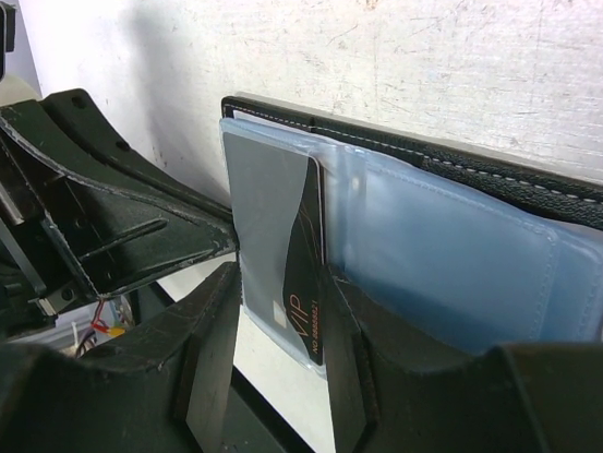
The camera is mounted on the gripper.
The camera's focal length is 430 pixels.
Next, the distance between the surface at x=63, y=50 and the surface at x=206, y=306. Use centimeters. Approx. 41.9 cm
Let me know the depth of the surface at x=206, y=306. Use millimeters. Approx. 101 mm
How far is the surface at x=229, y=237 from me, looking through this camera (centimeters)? Approx. 18.7 cm
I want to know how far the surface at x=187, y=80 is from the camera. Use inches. Approx. 8.3 in
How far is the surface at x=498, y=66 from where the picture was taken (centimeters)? Approx. 9.1 cm
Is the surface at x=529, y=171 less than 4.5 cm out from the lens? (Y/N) N
